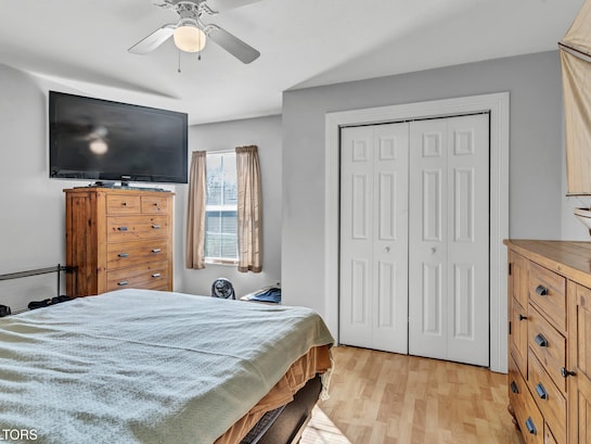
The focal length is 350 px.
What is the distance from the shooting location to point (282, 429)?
1448mm

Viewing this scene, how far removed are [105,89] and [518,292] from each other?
3949 millimetres

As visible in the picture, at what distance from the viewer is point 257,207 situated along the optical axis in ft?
14.7

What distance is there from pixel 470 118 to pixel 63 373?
3134 millimetres

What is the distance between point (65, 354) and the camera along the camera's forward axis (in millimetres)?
1217

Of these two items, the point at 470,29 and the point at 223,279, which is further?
the point at 223,279

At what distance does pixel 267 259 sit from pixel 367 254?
160cm

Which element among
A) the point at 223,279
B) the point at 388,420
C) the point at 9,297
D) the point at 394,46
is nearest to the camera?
the point at 388,420

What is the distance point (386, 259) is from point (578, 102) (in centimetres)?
185

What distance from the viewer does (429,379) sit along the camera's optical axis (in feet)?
8.80

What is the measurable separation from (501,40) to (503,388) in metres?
2.46

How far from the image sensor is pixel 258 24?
2.33 metres

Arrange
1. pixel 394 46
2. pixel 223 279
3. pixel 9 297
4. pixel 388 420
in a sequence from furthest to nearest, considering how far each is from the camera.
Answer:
pixel 223 279
pixel 9 297
pixel 394 46
pixel 388 420

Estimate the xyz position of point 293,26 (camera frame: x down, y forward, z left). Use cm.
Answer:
(-129, 235, 2)

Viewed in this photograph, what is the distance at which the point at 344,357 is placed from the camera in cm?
309

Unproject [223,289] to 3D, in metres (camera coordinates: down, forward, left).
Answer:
(0.78, 4.10, 0.84)

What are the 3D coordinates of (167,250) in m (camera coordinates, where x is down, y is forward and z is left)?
(0.32, 4.00, 1.46)

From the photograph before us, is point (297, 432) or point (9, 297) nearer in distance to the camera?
point (297, 432)

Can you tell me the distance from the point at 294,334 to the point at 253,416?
443mm

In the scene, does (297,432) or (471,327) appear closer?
(297,432)

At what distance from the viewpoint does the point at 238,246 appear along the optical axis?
184 inches

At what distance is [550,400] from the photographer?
1317 mm

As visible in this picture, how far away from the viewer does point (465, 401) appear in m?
2.37
